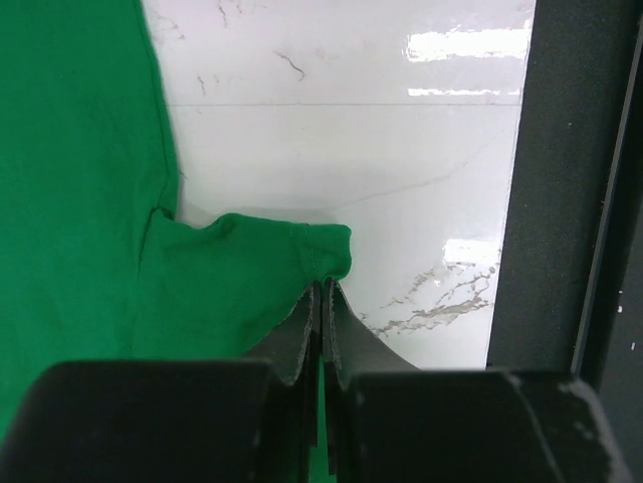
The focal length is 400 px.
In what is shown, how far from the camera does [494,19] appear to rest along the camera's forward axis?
0.126 m

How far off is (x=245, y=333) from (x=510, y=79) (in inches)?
5.44

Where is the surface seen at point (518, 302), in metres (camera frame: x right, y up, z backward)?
(0.072, -0.022, -0.148)

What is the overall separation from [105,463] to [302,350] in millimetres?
57

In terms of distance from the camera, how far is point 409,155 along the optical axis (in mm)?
141

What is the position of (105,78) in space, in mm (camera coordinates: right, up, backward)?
(-87, 64, -153)

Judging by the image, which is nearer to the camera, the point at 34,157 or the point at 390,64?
the point at 390,64

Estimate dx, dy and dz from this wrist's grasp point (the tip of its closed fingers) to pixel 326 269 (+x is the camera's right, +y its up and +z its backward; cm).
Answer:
(0.1, 0.9, -0.4)

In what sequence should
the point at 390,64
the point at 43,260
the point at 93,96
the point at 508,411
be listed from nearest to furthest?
the point at 508,411 → the point at 390,64 → the point at 93,96 → the point at 43,260

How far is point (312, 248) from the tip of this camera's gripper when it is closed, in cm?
1.7

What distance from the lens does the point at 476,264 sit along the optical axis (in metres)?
0.146

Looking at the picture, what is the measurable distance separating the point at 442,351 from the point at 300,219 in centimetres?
7.7

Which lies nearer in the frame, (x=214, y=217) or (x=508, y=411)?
(x=508, y=411)

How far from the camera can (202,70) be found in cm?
14.7

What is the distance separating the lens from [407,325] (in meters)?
0.157

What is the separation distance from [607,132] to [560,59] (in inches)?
1.12

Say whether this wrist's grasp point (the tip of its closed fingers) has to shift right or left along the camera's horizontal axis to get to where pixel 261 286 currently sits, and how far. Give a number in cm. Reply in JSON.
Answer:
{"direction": "left", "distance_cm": 2.5}

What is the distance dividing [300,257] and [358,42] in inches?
3.12

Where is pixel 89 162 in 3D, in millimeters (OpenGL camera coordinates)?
(-99, 34, -162)

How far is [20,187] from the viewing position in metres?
0.172

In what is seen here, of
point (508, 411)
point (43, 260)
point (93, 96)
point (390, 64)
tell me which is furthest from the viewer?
point (43, 260)

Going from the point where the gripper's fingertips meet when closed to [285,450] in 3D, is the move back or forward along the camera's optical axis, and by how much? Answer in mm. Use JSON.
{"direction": "back", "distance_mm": 97}

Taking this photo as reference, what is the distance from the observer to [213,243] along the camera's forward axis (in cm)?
16.1

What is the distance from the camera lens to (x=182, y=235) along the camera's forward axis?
16.1 cm

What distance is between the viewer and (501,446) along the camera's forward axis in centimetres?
3.0

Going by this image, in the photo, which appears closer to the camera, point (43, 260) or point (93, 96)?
point (93, 96)

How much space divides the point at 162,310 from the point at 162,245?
30mm
